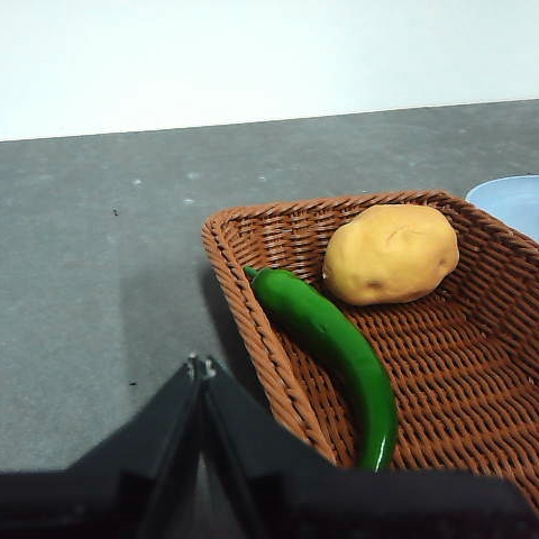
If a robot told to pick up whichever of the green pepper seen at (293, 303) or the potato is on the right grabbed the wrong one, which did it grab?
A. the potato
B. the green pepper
B.

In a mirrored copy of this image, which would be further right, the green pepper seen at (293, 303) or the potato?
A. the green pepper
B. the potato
A.

